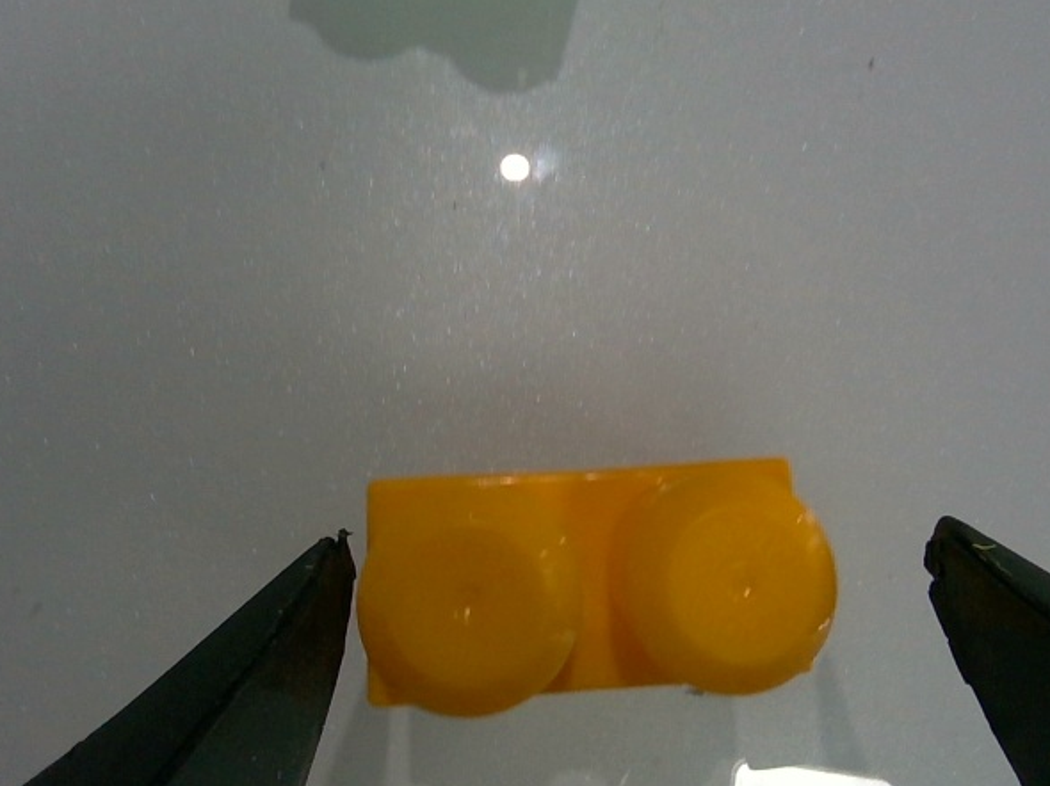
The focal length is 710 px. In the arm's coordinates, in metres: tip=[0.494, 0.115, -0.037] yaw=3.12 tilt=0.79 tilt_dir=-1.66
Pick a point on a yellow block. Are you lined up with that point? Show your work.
Yellow block: pixel (515, 587)
Spot straight below the gripper: (618, 526)
Error right in the picture: about -0.015 m
Error up in the picture: about -0.007 m
Picture right, in the arm's axes = (cos(yaw), sin(yaw)) = (cos(3.12), sin(3.12)) = (-1.000, 0.022)
Picture up, in the arm's axes = (-sin(yaw), cos(yaw)) = (-0.022, -1.000)
Move = error right * picture right + error up * picture up = -0.015 * (-1.000, 0.022) + (-0.007) * (-0.022, -1.000) = (0.015, 0.007) m
Goal = tip + move = (0.494, 0.115) + (0.015, 0.007) = (0.509, 0.122) m
Length of the move = sqrt(0.015^2 + 0.007^2) = 0.017 m
Lined up (within 0.02 m)? 0.017 < 0.02, so yes
